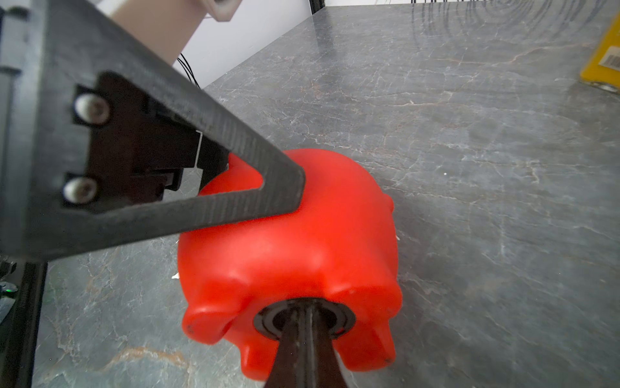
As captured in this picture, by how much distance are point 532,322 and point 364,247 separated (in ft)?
0.403

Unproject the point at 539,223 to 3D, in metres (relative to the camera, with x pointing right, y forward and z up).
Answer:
(0.159, 0.146, -0.019)

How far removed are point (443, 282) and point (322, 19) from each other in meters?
0.587

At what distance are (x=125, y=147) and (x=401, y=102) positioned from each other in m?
0.272

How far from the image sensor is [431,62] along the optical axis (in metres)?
0.290

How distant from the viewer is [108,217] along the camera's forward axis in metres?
0.062

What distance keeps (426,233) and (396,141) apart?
0.100 metres

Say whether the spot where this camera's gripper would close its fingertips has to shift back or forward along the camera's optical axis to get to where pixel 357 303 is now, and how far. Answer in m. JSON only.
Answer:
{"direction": "back", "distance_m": 0.023}

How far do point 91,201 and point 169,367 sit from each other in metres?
0.155

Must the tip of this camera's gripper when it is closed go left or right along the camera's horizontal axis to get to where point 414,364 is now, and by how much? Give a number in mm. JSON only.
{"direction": "right", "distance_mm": 63}

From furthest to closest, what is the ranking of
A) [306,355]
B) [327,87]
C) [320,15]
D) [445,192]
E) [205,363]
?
[320,15]
[327,87]
[445,192]
[205,363]
[306,355]

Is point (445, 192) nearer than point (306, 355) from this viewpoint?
No

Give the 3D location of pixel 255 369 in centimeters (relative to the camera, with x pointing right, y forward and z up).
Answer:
(-2.1, 9.6, -7.3)

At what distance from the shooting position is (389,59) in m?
0.324

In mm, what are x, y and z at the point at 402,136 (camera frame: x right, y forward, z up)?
(104, 227, 55)

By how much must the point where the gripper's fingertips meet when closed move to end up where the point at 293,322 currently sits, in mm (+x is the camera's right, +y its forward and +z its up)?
(-4, -15, 6)

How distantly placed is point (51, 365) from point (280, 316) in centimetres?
25.0

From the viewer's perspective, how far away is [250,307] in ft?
0.257

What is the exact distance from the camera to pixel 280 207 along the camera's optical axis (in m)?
0.077

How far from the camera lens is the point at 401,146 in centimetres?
21.9

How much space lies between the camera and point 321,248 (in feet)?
0.241

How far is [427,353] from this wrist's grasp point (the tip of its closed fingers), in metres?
0.083

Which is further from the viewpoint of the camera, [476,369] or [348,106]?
[348,106]

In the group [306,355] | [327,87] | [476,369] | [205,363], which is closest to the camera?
[306,355]

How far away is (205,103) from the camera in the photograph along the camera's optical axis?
65mm

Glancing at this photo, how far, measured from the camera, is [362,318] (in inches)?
3.14

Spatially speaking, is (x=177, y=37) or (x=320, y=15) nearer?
(x=177, y=37)
